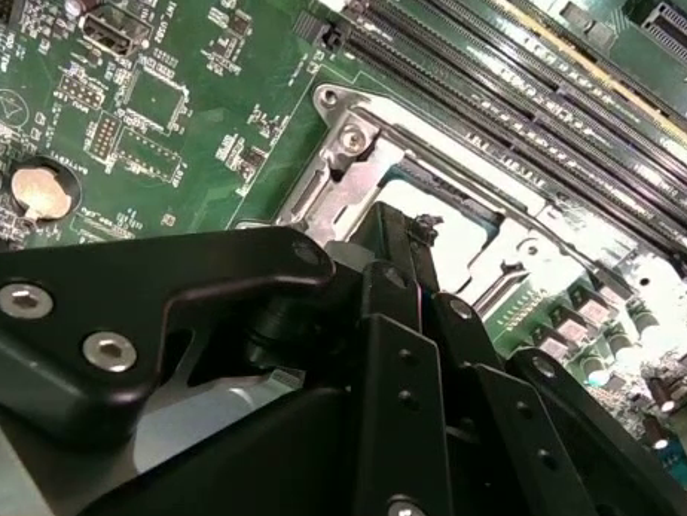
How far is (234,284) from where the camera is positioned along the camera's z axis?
94 mm

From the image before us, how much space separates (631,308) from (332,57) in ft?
0.451

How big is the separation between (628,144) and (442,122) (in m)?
0.056

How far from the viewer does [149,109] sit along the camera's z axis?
0.185 meters

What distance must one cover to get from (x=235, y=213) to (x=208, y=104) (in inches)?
1.49

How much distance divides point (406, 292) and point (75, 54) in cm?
12.8

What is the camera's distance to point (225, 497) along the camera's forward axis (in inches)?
2.53

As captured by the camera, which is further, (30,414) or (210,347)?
(210,347)

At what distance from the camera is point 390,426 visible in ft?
0.248

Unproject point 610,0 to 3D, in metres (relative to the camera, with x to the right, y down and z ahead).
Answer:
(0.072, -0.069, 0.158)

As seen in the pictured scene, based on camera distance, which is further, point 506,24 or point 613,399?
point 613,399

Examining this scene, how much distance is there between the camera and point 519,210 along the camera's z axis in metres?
0.191

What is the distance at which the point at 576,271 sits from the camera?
0.667 feet

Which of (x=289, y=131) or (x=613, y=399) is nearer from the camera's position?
(x=289, y=131)

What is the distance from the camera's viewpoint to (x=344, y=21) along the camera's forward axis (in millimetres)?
158

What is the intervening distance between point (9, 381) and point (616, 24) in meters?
0.166

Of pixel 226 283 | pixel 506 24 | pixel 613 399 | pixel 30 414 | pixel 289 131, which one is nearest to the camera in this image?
pixel 30 414

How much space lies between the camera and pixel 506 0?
0.158 m

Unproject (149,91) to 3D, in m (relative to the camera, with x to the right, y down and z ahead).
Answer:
(-0.059, -0.051, 0.182)

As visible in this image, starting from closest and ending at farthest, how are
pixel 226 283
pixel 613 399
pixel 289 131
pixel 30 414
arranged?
pixel 30 414, pixel 226 283, pixel 289 131, pixel 613 399

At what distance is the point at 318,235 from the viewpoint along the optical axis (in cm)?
19.6

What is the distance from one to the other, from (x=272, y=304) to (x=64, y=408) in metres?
0.043

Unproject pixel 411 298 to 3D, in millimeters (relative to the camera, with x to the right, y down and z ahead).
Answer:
(14, 8, 119)
